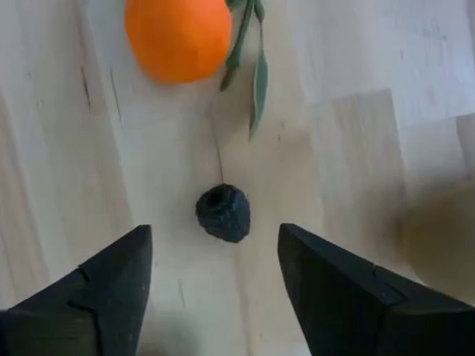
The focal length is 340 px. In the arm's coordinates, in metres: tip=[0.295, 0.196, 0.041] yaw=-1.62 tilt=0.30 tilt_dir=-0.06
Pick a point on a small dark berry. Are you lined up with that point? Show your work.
Small dark berry: pixel (223, 212)
Going straight down, the gripper lands at: (216, 225)
Offset right in the picture ≈ 0.004 m
Offset up in the picture ≈ 0.006 m
Picture right, in the arm's axes = (cos(yaw), sin(yaw)) = (cos(-1.62), sin(-1.62)) = (-0.049, -0.999)
Picture up, in the arm's axes = (-sin(yaw), cos(yaw)) = (0.999, -0.049)
Move = offset right × picture right + offset up × picture up = 0.004 × (-0.049, -0.999) + 0.006 × (0.999, -0.049) = (0.006, -0.004) m
Target = tip + move = (0.295, 0.196) + (0.006, -0.004) = (0.301, 0.192) m
Length of the move = √(0.006² + (-0.004)²) = 0.007 m
Lined up (within 0.02 m)? 0.007 < 0.02, so yes
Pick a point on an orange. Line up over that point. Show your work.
Orange: pixel (177, 36)
Going straight down, the gripper lands at: (216, 225)
Offset right in the picture ≈ -0.015 m
Offset up in the picture ≈ 0.070 m
Picture right, in the arm's axes = (cos(yaw), sin(yaw)) = (cos(-1.62), sin(-1.62)) = (-0.049, -0.999)
Picture up, in the arm's axes = (-sin(yaw), cos(yaw)) = (0.999, -0.049)
Move = offset right × picture right + offset up × picture up = -0.015 × (-0.049, -0.999) + 0.070 × (0.999, -0.049) = (0.071, 0.012) m
Target = tip + move = (0.295, 0.196) + (0.071, 0.012) = (0.366, 0.208) m
Length of the move = √(0.071² + 0.012²) = 0.072 m
Lined up before the move (within 0.02 m)? 0.072 ≥ 0.02, so no
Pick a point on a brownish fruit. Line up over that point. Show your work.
Brownish fruit: pixel (473, 239)
Going straight down, the gripper lands at: (216, 225)
Offset right in the picture ≈ 0.099 m
Offset up in the picture ≈ -0.003 m
Picture right, in the arm's axes = (cos(yaw), sin(yaw)) = (cos(-1.62), sin(-1.62)) = (-0.049, -0.999)
Picture up, in the arm's axes = (-sin(yaw), cos(yaw)) = (0.999, -0.049)
Move = offset right × picture right + offset up × picture up = 0.099 × (-0.049, -0.999) + (-0.003) × (0.999, -0.049) = (-0.008, -0.099) m
Target = tip + move = (0.295, 0.196) + (-0.008, -0.099) = (0.287, 0.097) m
Length of the move = √((-0.008)² + (-0.099)²) = 0.099 m
Lined up before the move (within 0.02 m)? 0.099 ≥ 0.02, so no
